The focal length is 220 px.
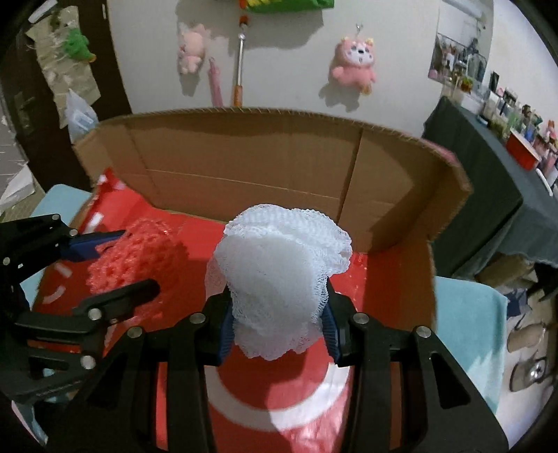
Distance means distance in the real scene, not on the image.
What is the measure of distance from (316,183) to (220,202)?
0.102 meters

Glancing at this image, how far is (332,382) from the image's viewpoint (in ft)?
0.456

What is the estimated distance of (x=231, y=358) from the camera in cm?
15.3

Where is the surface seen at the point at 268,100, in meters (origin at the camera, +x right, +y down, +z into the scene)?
(-0.042, -0.591, 0.930)

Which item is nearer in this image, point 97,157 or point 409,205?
point 409,205

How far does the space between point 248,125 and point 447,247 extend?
74.1 cm

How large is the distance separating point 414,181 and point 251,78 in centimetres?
99.3

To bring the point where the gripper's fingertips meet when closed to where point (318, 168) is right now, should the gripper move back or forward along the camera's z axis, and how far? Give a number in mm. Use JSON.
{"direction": "forward", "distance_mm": 21}

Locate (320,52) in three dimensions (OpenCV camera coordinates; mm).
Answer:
(181, -708, 680)

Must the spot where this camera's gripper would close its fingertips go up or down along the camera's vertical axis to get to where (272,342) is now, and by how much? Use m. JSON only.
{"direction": "down", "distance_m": 0.018}

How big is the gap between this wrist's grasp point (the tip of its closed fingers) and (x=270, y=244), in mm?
41

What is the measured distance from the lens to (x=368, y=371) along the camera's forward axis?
46mm

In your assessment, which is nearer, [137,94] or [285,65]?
[285,65]

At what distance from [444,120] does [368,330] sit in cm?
97.0

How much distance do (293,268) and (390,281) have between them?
0.442ft

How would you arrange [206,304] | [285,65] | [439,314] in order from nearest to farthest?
[206,304], [439,314], [285,65]

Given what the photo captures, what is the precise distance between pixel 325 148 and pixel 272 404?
7.94 inches

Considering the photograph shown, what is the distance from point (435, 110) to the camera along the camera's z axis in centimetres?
67.8

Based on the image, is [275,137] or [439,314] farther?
[439,314]

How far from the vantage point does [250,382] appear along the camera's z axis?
0.462ft

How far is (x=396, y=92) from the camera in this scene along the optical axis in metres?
0.708

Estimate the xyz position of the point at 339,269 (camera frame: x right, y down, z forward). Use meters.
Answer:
(0.032, 0.024, 0.105)

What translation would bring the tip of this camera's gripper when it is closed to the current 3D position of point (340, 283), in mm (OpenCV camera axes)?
(59, 22, 65)

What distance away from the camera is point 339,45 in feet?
2.062

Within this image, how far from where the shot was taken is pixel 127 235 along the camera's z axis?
115 mm

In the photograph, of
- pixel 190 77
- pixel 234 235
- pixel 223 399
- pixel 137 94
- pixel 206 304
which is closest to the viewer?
pixel 206 304

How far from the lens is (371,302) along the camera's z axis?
0.179 m
